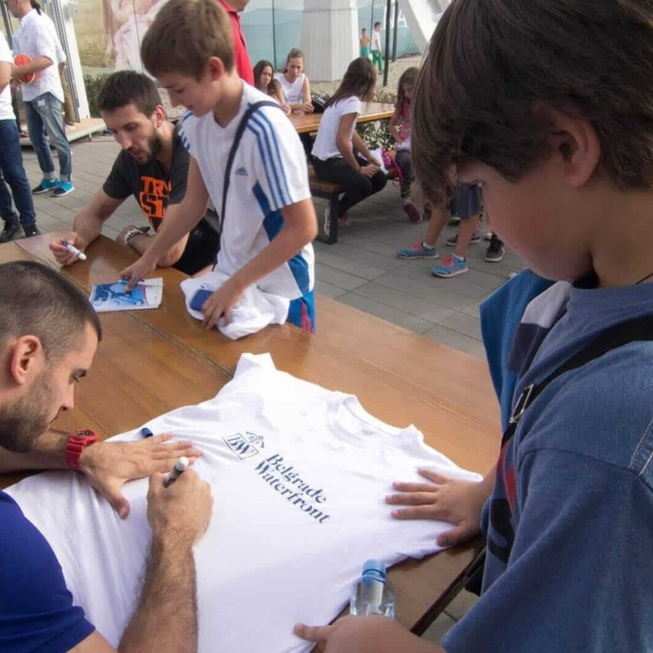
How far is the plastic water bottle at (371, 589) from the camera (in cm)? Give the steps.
Edge pixels: (371, 559), (371, 615)
True size ≈ 9.4 cm
Apparent size = 615 − 559 = 56 px
Focal length ≈ 580 px
Distance from the camera = focal length × true size ÷ apparent size = 580 × 9.4 ÷ 56 = 97.4 cm
